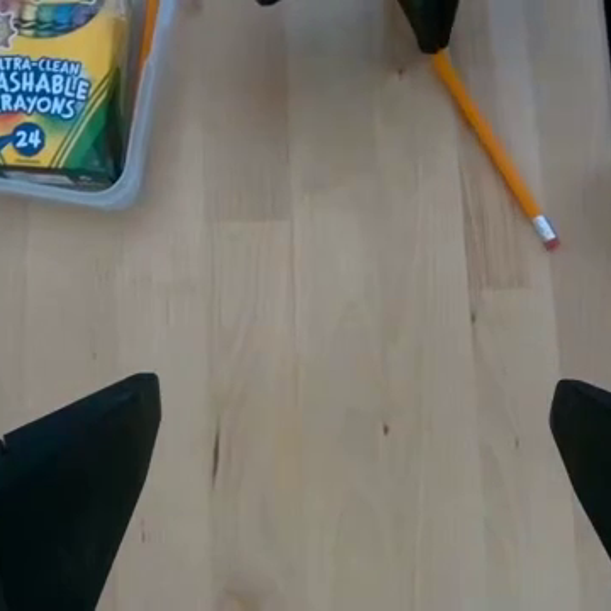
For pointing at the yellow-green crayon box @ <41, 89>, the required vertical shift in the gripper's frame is up.
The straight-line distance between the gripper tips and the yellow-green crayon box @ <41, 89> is 236 mm.
